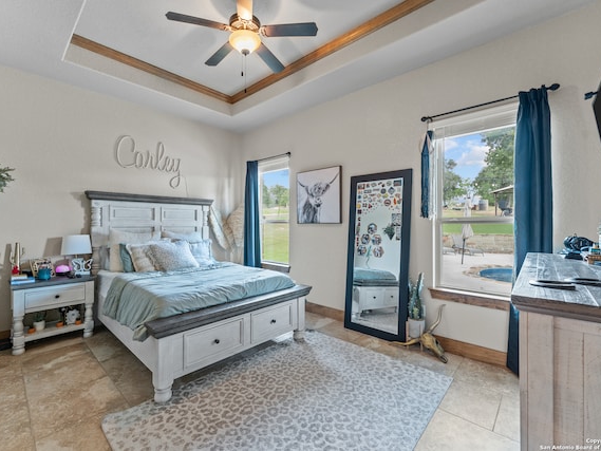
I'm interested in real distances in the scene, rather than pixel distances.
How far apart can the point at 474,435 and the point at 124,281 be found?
298 centimetres

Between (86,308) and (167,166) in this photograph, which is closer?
(86,308)

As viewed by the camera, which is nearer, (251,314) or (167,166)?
(251,314)

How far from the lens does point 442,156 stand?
292 centimetres

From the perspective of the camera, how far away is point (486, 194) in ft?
8.82

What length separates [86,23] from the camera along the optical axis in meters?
2.55

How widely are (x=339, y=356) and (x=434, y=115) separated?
8.38 ft

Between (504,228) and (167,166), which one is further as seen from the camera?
(167,166)

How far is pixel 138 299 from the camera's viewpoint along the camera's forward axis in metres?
2.28

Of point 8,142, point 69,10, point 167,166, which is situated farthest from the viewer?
point 167,166

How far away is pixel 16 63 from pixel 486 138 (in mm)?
4726

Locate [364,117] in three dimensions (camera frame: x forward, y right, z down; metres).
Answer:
(3.40, 0.77, -1.30)

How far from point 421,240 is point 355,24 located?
222 cm

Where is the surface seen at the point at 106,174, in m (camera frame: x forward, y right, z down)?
(3.50, -2.48, -0.65)

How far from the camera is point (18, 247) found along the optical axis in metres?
2.81

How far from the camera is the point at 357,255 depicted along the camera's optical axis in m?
3.42

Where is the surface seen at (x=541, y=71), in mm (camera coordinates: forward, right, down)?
(2351, 1963, -1259)

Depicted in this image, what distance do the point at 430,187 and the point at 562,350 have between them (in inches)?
90.2

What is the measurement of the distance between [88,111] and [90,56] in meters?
0.70

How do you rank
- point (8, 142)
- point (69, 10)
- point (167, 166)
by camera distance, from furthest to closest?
1. point (167, 166)
2. point (8, 142)
3. point (69, 10)

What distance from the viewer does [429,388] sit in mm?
2166

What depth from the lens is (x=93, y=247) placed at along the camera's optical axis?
129 inches

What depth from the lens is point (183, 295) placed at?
7.15 feet
